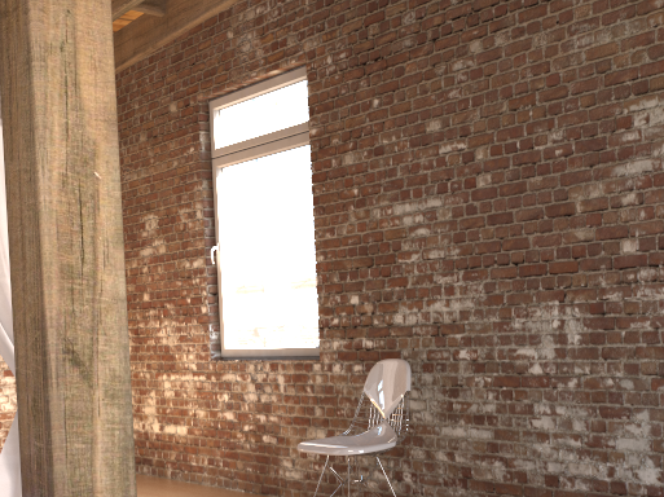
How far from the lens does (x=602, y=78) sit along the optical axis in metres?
5.14

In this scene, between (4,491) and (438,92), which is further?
(438,92)

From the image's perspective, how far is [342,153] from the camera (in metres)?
6.65

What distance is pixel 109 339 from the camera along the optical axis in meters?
3.67

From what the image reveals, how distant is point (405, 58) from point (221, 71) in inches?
74.4

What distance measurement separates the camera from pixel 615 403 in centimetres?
505

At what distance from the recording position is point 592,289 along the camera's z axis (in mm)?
5171

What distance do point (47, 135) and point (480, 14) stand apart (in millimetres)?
2809

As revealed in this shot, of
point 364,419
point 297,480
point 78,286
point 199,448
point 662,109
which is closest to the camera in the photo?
point 78,286

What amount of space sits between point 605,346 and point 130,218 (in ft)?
15.4

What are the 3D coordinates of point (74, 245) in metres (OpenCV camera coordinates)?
(-0.82, -0.01, 3.62)

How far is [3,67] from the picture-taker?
3788 mm

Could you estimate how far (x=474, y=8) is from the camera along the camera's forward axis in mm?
5793

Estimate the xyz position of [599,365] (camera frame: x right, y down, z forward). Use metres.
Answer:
(1.20, 0.53, 5.13)

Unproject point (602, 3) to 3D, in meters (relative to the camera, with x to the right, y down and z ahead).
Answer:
(1.18, -1.07, 5.15)

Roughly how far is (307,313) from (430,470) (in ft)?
4.87

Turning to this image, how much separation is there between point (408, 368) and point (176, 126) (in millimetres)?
3099

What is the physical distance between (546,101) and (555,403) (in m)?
1.40

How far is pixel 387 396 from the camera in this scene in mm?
6046

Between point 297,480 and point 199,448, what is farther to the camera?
point 199,448

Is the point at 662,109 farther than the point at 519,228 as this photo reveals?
No

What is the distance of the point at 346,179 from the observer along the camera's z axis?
21.7 feet

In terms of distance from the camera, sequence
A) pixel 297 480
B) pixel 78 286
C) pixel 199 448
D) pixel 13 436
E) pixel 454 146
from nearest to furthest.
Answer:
pixel 78 286 → pixel 13 436 → pixel 454 146 → pixel 297 480 → pixel 199 448
